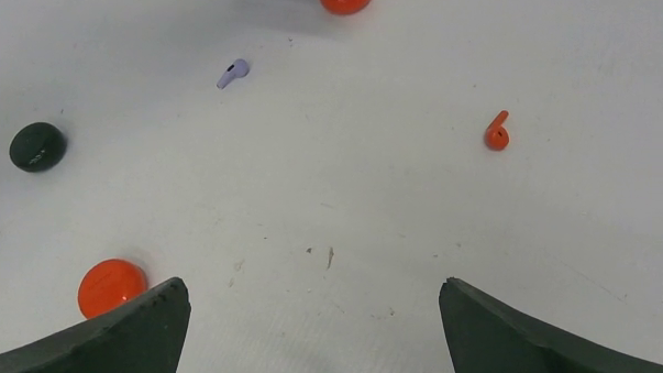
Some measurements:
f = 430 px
the red disc at (113, 283) axial distance ahead of gripper	8.6 centimeters
gripper lateral delta to the red disc at (113, 283)	left by 14.6 centimeters
end effector tip to the pale lavender earbud distance	29.0 centimeters
